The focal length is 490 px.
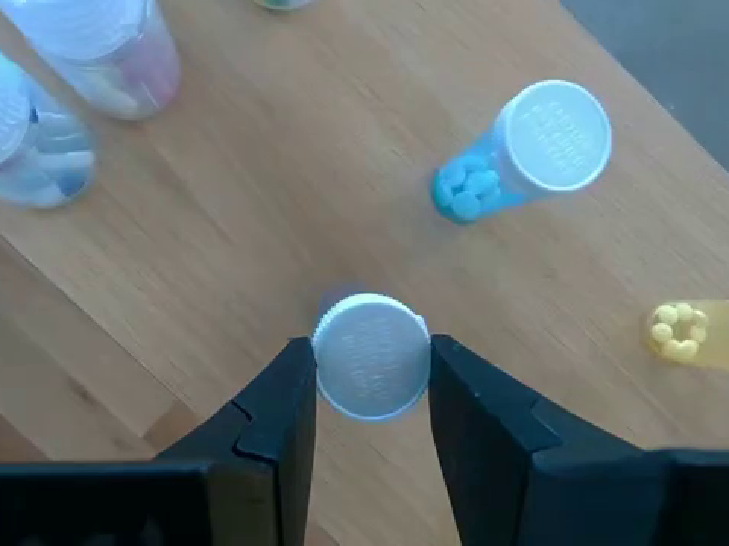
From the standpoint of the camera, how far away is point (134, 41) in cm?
11.5

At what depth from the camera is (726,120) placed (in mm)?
1326

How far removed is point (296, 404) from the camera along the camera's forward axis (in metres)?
0.07

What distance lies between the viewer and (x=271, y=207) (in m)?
0.17

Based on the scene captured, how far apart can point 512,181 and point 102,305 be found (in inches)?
5.05

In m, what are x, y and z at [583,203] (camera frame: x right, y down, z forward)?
(0.080, -0.025, 0.186)

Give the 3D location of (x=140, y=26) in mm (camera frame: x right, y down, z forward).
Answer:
(-53, -59, 113)

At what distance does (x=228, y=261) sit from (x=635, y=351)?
150 millimetres

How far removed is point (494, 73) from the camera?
182mm

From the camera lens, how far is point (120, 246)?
155 mm

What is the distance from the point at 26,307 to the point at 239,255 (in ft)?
0.65

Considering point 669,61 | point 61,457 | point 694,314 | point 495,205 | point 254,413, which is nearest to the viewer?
point 254,413

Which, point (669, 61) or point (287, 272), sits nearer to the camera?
point (287, 272)

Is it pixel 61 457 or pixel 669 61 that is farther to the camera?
pixel 669 61

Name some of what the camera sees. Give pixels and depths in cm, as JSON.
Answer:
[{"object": "pink-tinted bottle", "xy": [99, 55], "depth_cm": 11.1}, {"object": "white-capped bottle", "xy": [369, 357], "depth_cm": 10.2}, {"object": "blue-pill bottle", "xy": [533, 152], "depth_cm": 11.2}, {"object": "yellow-pill bottle", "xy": [728, 337], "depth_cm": 16.2}]

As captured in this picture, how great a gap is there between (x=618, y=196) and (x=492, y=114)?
2.22 inches

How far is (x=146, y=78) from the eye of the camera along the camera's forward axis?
132 millimetres

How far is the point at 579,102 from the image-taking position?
4.51 inches
